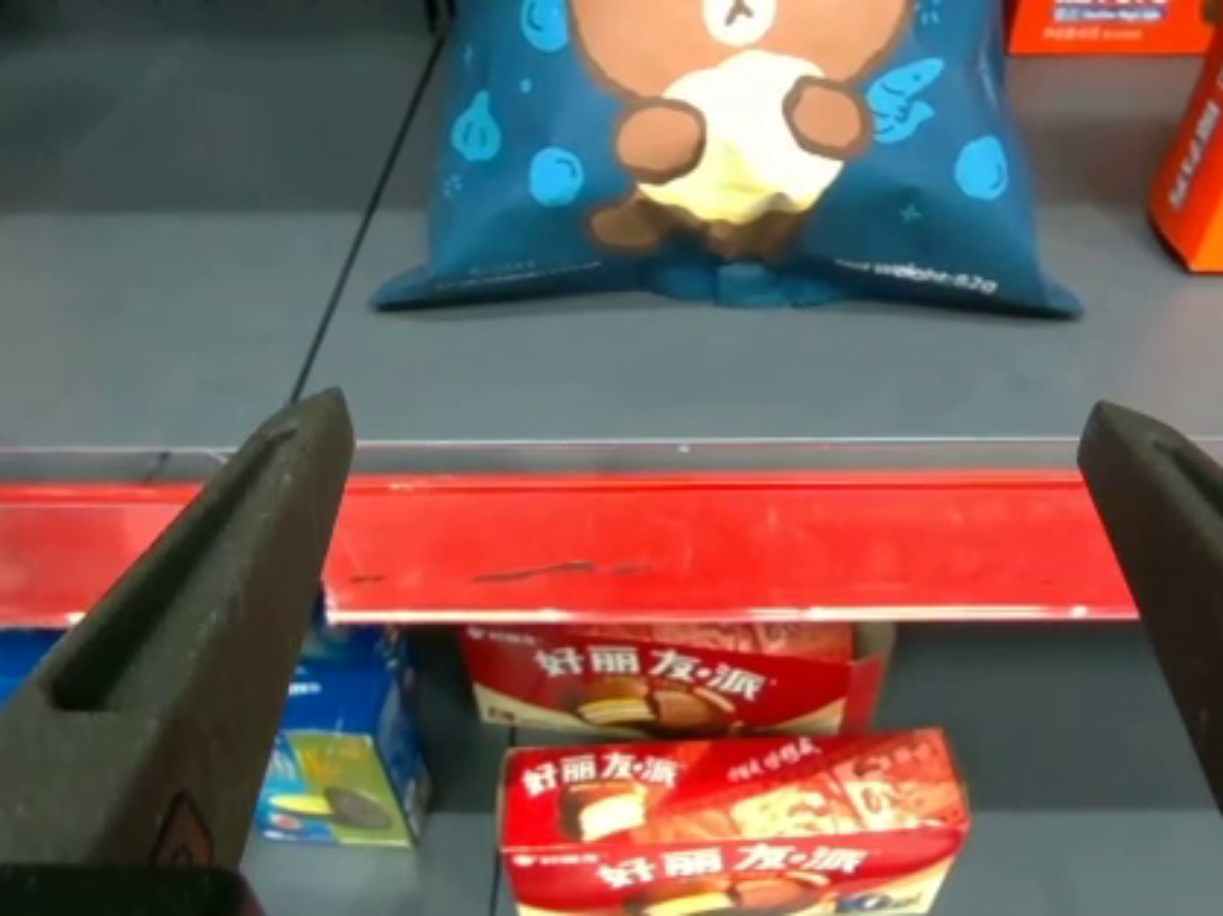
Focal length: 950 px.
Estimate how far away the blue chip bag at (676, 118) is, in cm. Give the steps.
Physical span ≈ 15.0 cm
Opposite edges: (447, 116), (1007, 123)
Apparent span = √((1007 − 447)² + (123 − 116)²) = 560 px
Depth = focal length × physical span / apparent span = 950 × 15.0 / 560 = 25.4 cm
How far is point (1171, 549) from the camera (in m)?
0.10
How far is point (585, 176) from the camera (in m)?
0.24
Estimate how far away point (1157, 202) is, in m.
0.31
